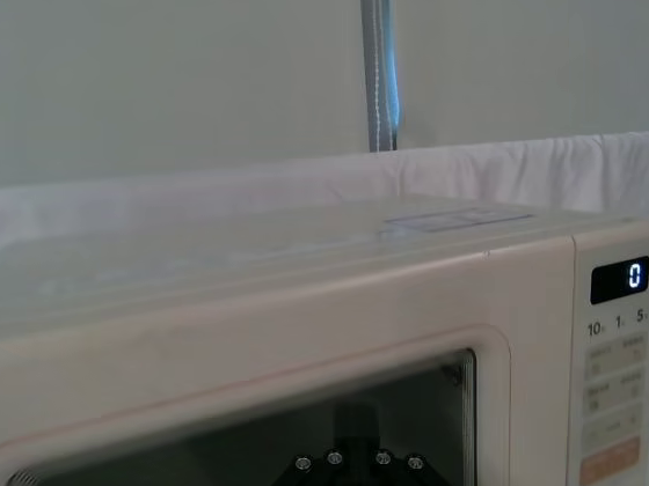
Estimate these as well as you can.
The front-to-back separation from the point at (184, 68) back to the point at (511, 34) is seventeen centimetres.
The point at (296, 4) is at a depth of seventy-eight centimetres.
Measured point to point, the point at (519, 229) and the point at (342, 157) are thirty-three centimetres apart.
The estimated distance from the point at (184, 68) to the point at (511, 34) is sixty-four centimetres.
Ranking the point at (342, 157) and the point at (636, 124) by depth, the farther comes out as the point at (636, 124).
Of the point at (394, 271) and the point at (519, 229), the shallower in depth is the point at (394, 271).
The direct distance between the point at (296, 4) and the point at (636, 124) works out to eighty-two centimetres.
